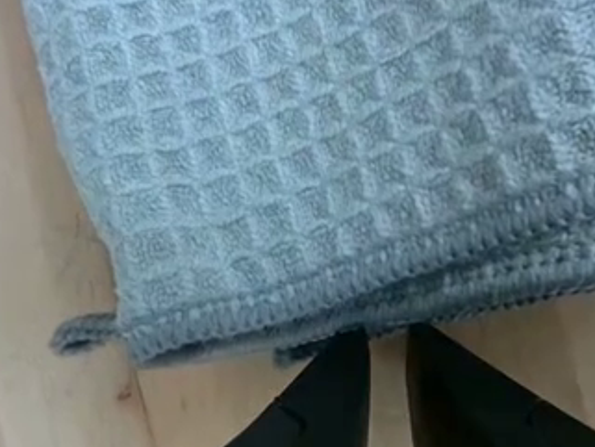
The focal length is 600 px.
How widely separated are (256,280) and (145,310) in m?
0.018

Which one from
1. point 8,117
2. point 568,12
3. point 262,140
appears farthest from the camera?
point 8,117

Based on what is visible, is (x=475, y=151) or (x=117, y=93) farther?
(x=117, y=93)

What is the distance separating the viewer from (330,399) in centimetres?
7.4

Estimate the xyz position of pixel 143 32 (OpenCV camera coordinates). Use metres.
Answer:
(-0.025, -0.031, 0.102)

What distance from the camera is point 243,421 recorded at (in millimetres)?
122

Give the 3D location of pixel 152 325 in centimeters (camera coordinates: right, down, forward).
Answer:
(-2.2, 1.6, 9.4)

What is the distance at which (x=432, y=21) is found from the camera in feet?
0.273

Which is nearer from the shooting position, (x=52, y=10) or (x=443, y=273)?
(x=443, y=273)

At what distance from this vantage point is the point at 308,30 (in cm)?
9.4

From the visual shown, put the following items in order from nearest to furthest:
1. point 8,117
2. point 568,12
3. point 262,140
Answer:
point 568,12 → point 262,140 → point 8,117

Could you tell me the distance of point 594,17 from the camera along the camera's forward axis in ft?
0.238

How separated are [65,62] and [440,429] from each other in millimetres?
84

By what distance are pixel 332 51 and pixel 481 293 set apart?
4.2 cm

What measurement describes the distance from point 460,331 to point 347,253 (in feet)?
0.102

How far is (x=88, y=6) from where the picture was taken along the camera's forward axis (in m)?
0.105

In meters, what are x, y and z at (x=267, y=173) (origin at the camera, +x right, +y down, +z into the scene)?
(-0.004, -0.007, 0.093)

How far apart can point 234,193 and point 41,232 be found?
0.069 metres

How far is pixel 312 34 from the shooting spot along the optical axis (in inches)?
3.68

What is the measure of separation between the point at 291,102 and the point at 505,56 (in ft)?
0.105

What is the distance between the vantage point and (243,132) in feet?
0.312

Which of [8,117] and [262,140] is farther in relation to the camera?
[8,117]

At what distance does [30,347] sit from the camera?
145mm
